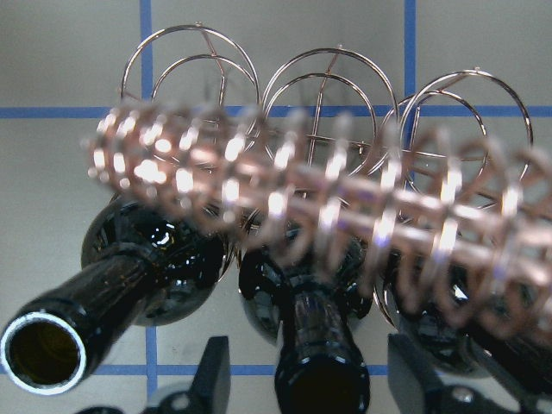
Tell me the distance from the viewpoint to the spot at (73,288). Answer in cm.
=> 12.3 centimeters.
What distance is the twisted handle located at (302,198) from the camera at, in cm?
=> 4.9 centimeters.
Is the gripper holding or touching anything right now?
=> Not clearly; its fingers are on either side of a bottle neck
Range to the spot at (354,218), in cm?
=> 5.0 centimeters.
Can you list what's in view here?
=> dark bottles, wire rack, copper-coloured coil, grey surface with blue lines, gripper fingers
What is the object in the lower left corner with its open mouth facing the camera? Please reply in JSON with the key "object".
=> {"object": "dark glass bottle"}
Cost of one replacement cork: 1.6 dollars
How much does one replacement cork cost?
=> 1.6 dollars
